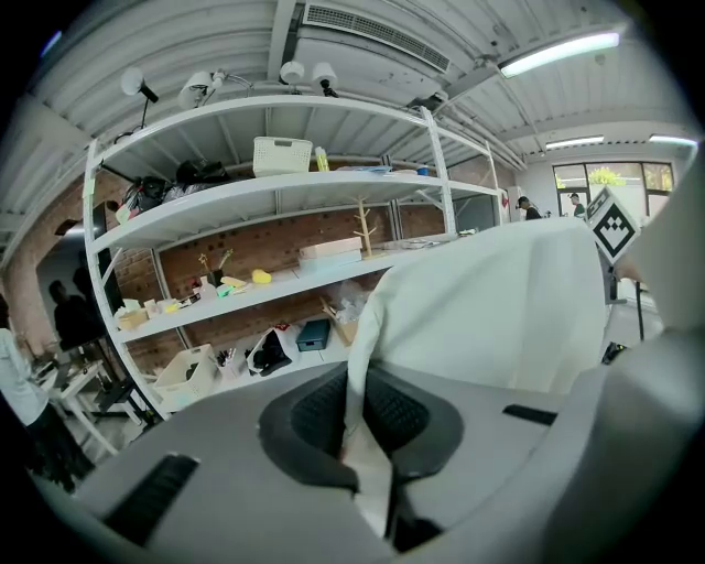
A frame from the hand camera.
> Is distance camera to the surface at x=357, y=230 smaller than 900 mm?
no
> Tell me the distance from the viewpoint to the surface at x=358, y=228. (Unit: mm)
approximately 1414 mm
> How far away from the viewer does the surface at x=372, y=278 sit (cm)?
approximately 156.3 cm
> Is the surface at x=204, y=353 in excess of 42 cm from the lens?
yes
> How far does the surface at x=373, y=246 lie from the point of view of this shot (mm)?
approximately 1399 mm
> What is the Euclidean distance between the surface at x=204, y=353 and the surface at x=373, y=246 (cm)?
approximately 141.0 cm
